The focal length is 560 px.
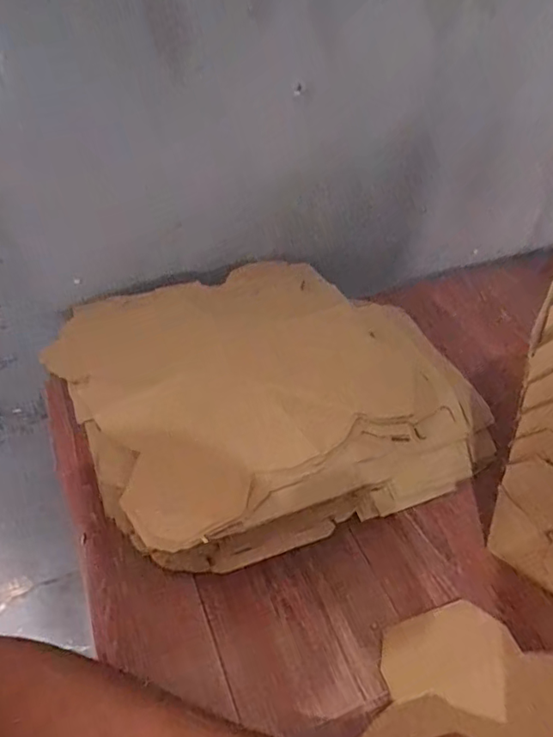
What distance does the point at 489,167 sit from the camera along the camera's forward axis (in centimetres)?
69.1

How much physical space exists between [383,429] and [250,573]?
0.151m

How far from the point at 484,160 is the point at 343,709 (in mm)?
609

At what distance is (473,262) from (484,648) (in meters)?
0.546

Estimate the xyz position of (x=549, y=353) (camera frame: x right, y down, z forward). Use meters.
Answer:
(0.153, -0.008, 0.315)

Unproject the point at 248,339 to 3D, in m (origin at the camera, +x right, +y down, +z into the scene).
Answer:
(-0.025, -0.026, 0.511)

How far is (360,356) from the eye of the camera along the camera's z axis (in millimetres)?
493

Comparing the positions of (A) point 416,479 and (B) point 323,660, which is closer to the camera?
(B) point 323,660

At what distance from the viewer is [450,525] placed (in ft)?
1.497

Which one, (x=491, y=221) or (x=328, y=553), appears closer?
(x=328, y=553)

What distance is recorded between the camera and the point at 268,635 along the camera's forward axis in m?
0.394

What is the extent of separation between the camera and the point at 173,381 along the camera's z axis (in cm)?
45.4

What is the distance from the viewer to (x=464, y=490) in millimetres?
481

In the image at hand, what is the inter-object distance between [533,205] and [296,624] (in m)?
0.625

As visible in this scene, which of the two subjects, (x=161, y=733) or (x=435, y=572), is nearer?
(x=161, y=733)

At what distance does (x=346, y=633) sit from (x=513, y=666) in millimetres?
109

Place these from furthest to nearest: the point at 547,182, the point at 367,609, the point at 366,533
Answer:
the point at 547,182, the point at 366,533, the point at 367,609

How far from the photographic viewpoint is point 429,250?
2.468ft

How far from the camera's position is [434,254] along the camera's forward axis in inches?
29.77

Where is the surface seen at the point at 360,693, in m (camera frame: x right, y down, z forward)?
(0.054, 0.210, 0.364)

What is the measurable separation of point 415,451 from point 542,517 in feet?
0.370

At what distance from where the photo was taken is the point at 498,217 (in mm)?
746

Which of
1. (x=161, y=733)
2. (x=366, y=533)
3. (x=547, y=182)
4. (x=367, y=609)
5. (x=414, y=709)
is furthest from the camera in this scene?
(x=547, y=182)
